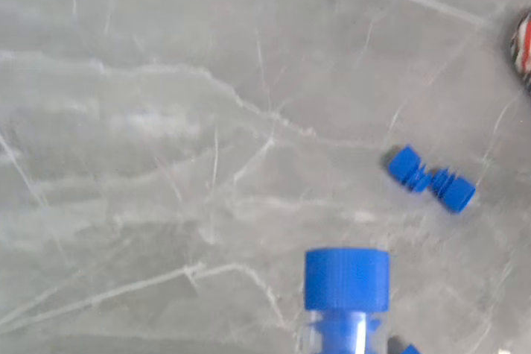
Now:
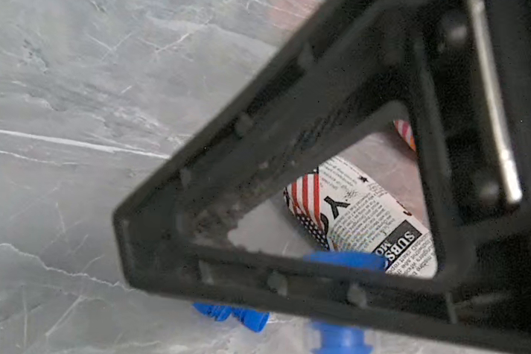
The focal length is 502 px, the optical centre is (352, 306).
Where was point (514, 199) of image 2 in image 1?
moved
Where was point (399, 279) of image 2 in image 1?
moved
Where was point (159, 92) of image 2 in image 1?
out of view
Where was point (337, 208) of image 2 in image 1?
out of view
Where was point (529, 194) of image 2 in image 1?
moved
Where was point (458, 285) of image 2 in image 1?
moved
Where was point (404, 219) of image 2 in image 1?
out of view
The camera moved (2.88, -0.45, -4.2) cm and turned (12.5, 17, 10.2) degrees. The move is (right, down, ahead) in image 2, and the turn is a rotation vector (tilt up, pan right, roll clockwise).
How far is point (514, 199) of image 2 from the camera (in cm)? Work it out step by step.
Same point in image 1: it moved, so can't triangulate
Estimated depth ≈ 6.7 cm
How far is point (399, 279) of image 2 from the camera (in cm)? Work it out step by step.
Same point in image 1: it moved, so can't triangulate
Estimated depth ≈ 7.8 cm
